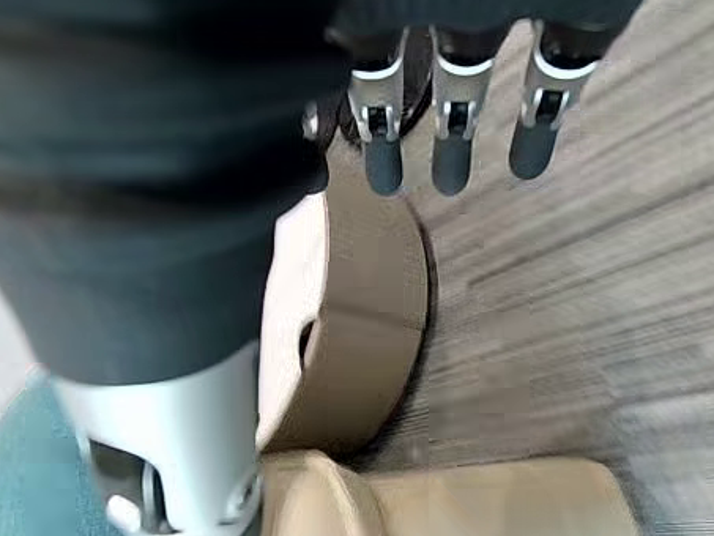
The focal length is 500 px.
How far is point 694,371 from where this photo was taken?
0.572 metres

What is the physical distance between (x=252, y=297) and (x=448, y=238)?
0.814m

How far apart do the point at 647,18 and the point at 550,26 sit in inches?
29.23

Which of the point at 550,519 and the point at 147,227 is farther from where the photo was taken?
the point at 550,519

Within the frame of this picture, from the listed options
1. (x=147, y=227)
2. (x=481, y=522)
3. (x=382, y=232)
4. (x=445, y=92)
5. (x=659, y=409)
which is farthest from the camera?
(x=382, y=232)

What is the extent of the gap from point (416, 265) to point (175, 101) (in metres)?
0.837

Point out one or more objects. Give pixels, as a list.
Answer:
- round beige side table [345, 316]

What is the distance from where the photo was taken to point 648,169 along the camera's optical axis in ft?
2.135

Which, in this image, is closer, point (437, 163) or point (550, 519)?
point (437, 163)

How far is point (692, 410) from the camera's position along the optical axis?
22.20 inches

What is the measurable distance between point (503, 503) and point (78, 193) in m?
0.428

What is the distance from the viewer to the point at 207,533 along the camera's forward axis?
7.5cm

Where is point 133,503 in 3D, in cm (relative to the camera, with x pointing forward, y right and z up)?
(6.7, -3.1, -3.2)

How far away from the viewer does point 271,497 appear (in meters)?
0.314

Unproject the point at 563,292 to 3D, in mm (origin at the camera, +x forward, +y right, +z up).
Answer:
(696, 288, -35)

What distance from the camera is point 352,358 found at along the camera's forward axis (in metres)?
0.742

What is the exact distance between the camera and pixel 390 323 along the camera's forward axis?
0.795 metres

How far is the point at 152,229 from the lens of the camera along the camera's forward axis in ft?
0.159
